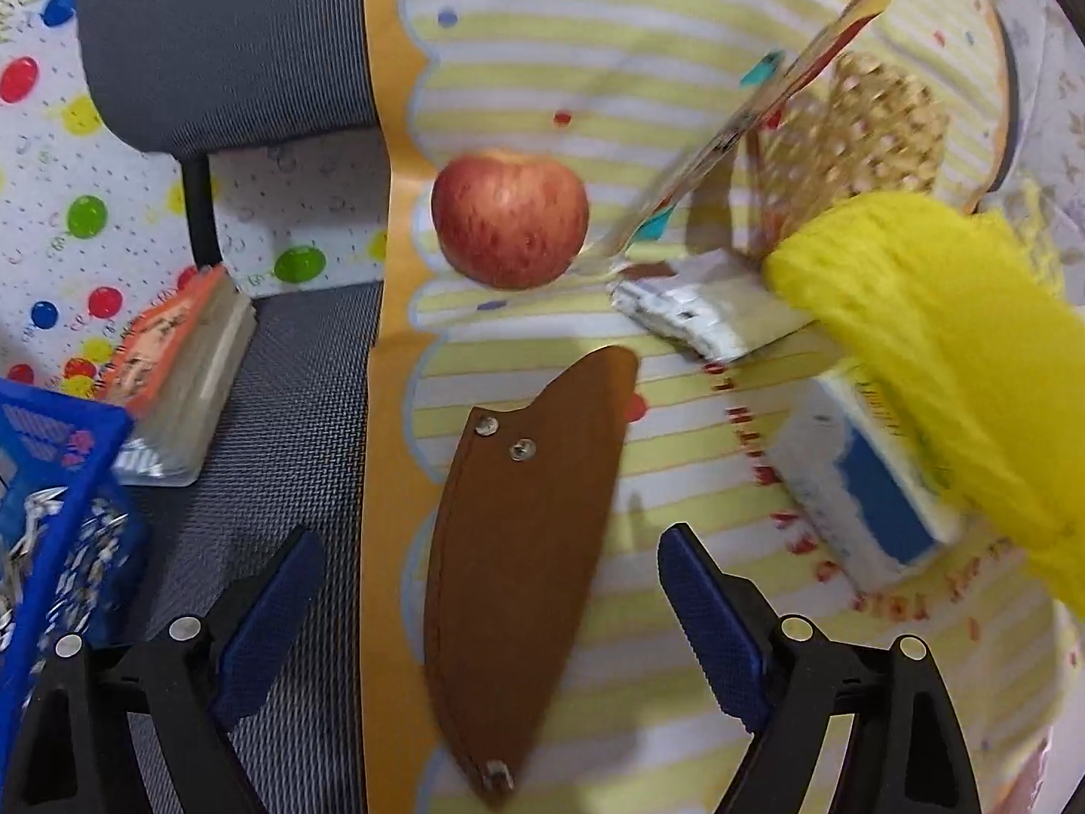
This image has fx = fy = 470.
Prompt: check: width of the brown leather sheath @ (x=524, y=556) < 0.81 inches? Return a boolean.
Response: false

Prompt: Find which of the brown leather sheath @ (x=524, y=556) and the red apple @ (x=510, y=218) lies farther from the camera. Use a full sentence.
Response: Depth comparison of the brown leather sheath @ (x=524, y=556) and the red apple @ (x=510, y=218): the farther is the red apple.

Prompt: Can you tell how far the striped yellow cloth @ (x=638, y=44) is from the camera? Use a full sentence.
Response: In camera coordinates, the striped yellow cloth @ (x=638, y=44) has a depth of 6.8 inches.

